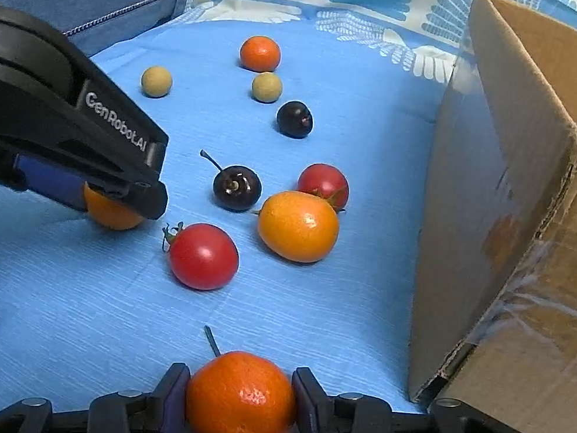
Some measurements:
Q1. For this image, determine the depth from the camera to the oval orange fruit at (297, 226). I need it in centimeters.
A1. 21.4 cm.

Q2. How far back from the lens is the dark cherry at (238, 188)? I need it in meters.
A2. 0.243 m.

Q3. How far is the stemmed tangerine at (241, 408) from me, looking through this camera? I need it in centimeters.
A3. 11.9 cm.

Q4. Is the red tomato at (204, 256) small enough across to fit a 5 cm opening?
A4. Yes.

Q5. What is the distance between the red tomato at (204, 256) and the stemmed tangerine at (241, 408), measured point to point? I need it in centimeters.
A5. 9.3 cm.

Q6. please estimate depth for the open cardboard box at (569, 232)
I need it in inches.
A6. 3.8 in.

